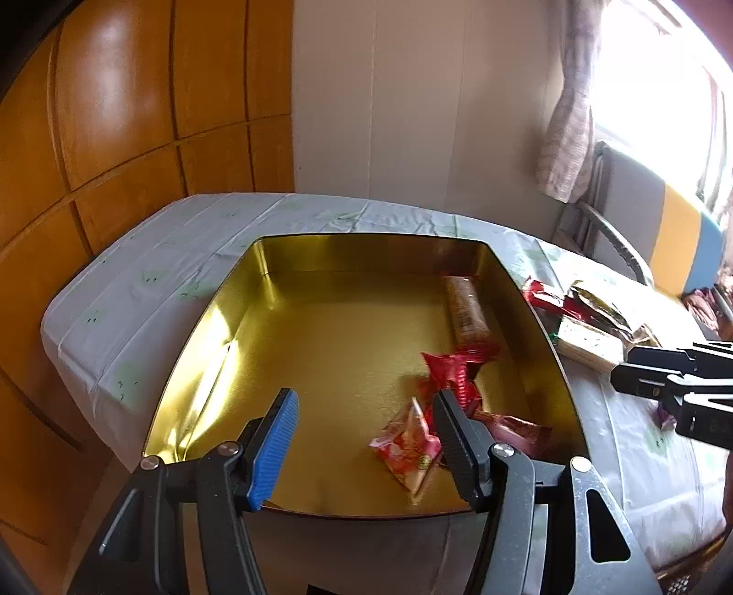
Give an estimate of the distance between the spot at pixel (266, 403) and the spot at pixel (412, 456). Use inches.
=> 5
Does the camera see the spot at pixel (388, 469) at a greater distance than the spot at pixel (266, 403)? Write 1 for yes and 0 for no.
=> 0
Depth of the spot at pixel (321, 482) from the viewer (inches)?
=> 6
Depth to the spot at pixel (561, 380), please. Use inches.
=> 6
